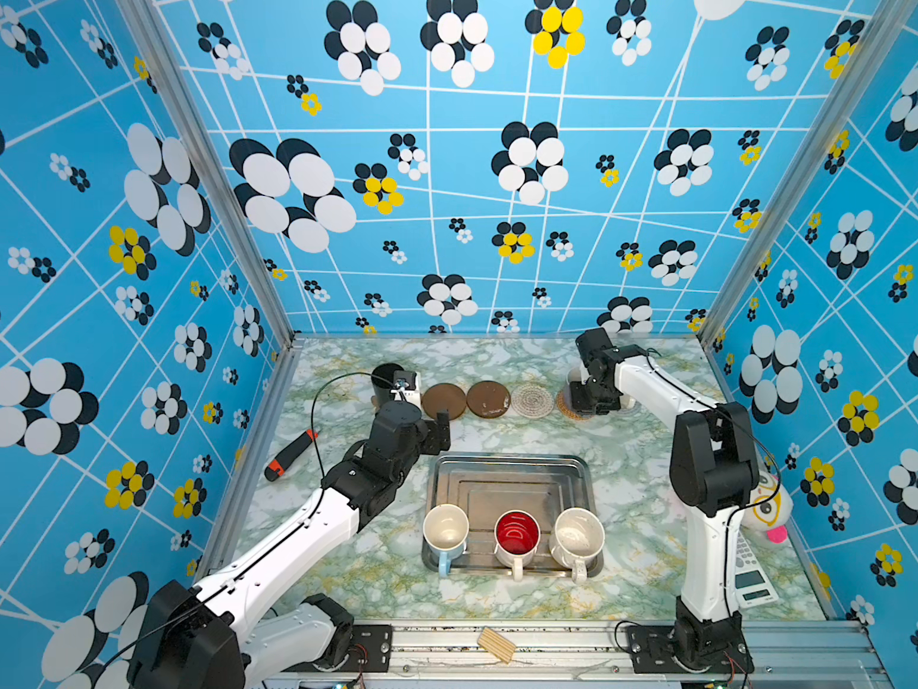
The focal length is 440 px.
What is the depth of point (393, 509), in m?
0.916
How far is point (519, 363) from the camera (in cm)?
117.5
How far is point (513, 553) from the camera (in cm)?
77.9
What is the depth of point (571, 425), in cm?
104.3
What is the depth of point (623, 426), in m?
1.039
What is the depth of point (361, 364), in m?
1.172
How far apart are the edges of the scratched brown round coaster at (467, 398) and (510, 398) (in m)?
0.107
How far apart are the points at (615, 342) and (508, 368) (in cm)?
31.8
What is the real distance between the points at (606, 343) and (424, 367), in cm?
50.4
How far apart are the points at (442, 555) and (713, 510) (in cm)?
43.4
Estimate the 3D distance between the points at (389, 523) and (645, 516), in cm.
52.8
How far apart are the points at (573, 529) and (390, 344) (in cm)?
67.4
